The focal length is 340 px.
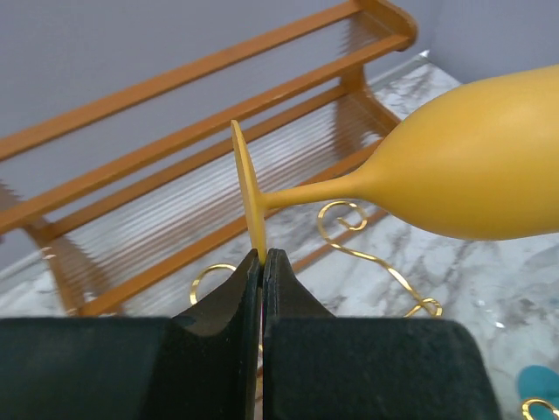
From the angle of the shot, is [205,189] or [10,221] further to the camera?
[205,189]

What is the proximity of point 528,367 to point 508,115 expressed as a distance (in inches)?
20.00

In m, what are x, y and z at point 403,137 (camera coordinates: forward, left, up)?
(0.156, -0.055, 0.035)

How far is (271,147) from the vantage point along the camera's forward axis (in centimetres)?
50.9

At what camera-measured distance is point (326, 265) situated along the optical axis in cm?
56.9

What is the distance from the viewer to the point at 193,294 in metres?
0.53

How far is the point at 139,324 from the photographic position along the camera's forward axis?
0.03 meters

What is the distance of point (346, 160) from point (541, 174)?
13.92 inches

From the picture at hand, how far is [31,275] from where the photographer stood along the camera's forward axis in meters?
0.57

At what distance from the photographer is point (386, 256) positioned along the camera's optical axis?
22.66 inches

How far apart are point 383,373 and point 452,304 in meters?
0.58

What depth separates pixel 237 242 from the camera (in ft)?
1.94

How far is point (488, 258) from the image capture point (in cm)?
57.2

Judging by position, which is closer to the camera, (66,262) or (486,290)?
(66,262)

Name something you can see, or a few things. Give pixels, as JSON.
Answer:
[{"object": "yellow wine glass", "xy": [472, 167]}]

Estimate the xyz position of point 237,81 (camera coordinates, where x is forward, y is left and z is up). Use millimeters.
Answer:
(557, 74, 216)

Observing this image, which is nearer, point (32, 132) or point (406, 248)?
point (32, 132)

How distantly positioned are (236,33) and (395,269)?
44.7 centimetres
